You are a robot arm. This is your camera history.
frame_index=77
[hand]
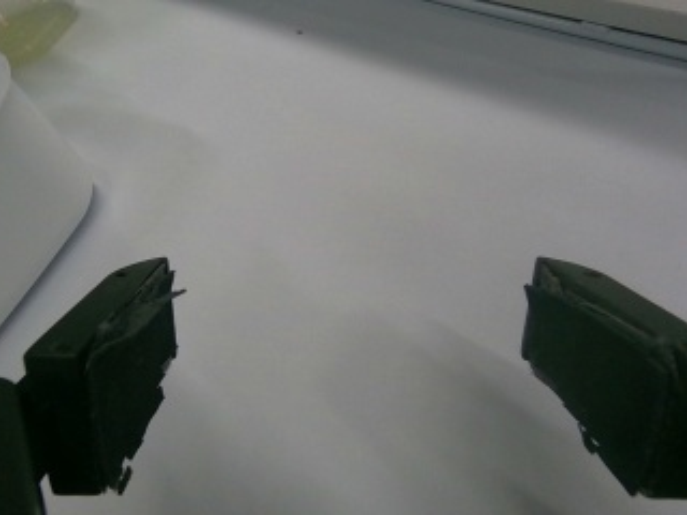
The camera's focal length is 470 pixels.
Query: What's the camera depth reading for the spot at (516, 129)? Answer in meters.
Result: Looking through the camera, the spot at (516, 129) is about 0.168 metres away.
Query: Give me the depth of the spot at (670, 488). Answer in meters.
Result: The picture puts the spot at (670, 488) at a depth of 0.070 metres.
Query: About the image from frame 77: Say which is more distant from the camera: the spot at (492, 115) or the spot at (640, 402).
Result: Between the spot at (492, 115) and the spot at (640, 402), the more distant from the lens is the spot at (492, 115).
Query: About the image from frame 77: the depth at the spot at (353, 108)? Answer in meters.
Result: The camera is separated from the spot at (353, 108) by 0.189 metres.
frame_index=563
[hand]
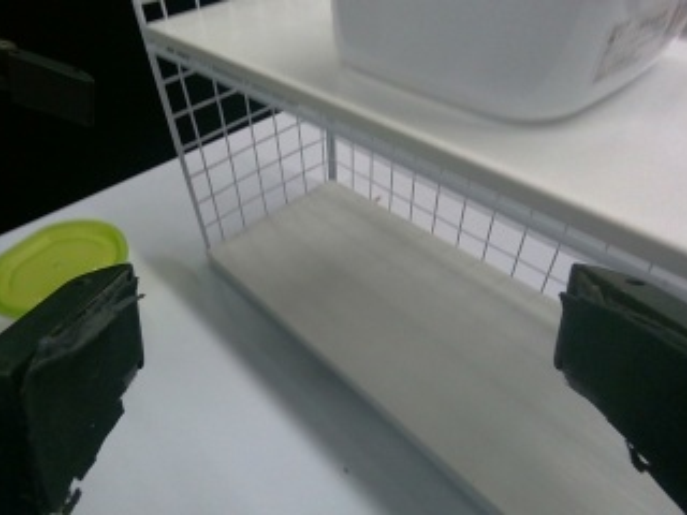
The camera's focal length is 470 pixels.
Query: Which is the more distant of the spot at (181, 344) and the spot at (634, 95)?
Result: Measured from the camera, the farther of the spot at (181, 344) and the spot at (634, 95) is the spot at (181, 344).
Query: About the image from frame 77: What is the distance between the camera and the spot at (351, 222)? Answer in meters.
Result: The spot at (351, 222) appears at a camera distance of 0.160 metres.
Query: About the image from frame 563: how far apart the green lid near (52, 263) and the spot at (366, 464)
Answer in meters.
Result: From the green lid near (52, 263) to the spot at (366, 464) it is 0.278 metres.
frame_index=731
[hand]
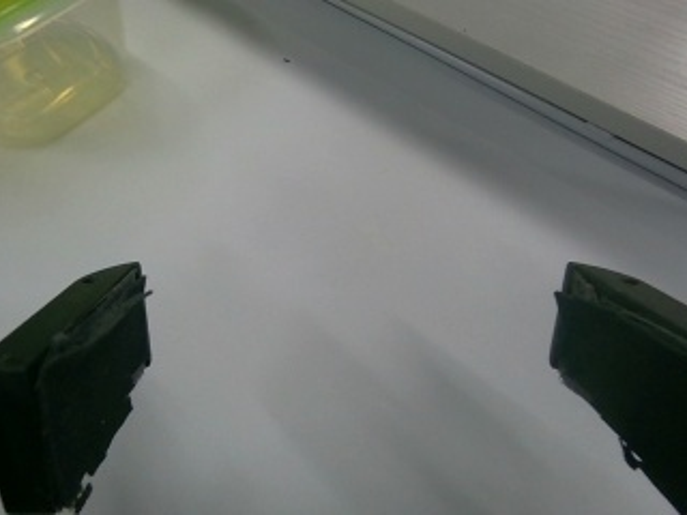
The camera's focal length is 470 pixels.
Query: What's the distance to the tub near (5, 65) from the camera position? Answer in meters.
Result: Seen from the camera, the tub near (5, 65) lies at a depth of 0.196 metres.
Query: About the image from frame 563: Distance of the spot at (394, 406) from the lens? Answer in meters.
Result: The camera's distance to the spot at (394, 406) comes out to 0.294 metres.
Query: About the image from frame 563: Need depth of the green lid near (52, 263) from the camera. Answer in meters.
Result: The distance between the lens and the green lid near (52, 263) is 0.349 metres.
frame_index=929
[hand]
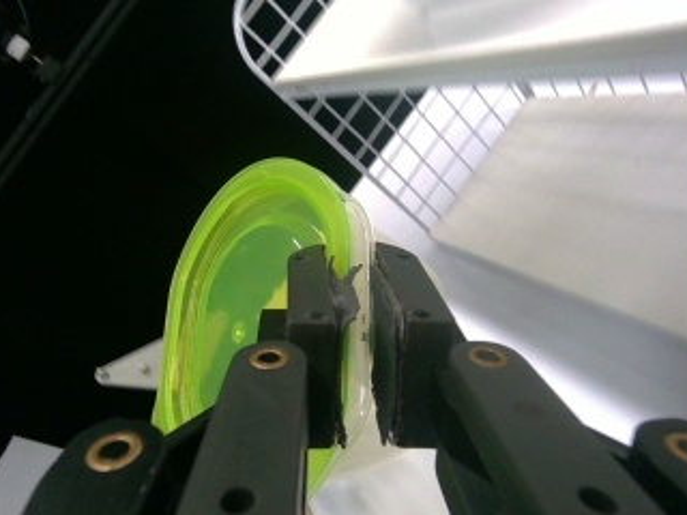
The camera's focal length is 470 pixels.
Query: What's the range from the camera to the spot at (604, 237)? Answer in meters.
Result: The camera's distance to the spot at (604, 237) comes out to 0.297 metres.
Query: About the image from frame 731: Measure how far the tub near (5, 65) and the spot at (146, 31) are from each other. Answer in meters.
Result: Between the tub near (5, 65) and the spot at (146, 31), the distance is 0.064 metres.
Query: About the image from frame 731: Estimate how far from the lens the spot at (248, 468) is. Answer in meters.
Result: By my estimate, the spot at (248, 468) is 0.120 metres from the camera.
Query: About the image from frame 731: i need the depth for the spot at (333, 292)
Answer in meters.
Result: The estimated depth of the spot at (333, 292) from the camera is 0.146 metres.
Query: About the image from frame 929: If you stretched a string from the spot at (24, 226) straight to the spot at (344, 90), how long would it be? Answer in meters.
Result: distance from the spot at (24, 226) to the spot at (344, 90) is roughly 1.019 metres
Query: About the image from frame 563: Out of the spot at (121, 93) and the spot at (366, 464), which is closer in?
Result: Of the spot at (121, 93) and the spot at (366, 464), the shallower in depth is the spot at (366, 464).
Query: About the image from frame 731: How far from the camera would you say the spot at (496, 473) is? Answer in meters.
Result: The camera is separated from the spot at (496, 473) by 0.122 metres.
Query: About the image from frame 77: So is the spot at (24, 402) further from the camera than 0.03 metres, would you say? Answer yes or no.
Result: yes
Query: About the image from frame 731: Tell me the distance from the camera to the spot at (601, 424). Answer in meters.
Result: Looking through the camera, the spot at (601, 424) is about 0.128 metres away.
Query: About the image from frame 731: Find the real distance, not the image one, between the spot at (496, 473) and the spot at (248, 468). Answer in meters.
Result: The distance from the spot at (496, 473) to the spot at (248, 468) is 0.064 metres.
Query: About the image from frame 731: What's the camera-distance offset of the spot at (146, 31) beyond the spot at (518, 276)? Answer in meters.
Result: The spot at (146, 31) is more remote from the camera than the spot at (518, 276) by 0.059 metres.
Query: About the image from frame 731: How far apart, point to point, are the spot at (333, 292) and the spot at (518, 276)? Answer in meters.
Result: The estimated distance from the spot at (518, 276) to the spot at (333, 292) is 0.058 metres.
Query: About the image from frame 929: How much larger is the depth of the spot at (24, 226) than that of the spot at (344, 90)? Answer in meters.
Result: The front-to-back separation from the spot at (344, 90) back to the spot at (24, 226) is 0.735 metres.
